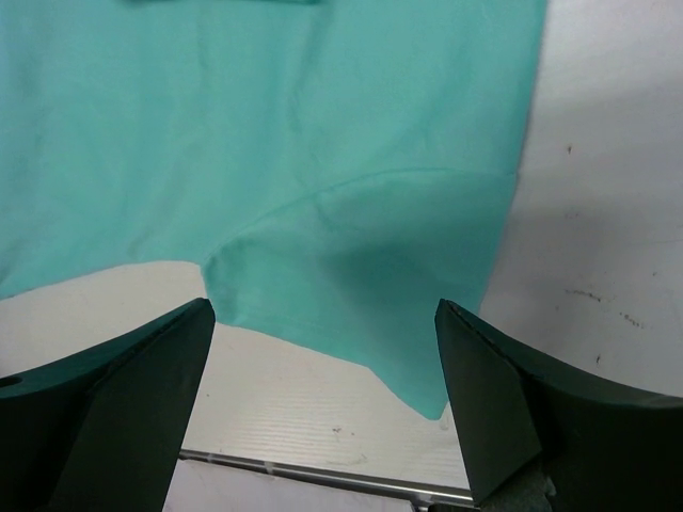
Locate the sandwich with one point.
I can't tell, because I don't see any sandwich.
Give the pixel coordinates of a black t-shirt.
I'd need a view that shows the black t-shirt, and this one doesn't.
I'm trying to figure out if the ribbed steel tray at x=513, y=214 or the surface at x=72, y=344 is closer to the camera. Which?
I can't answer that: there isn't a ribbed steel tray in the photo.
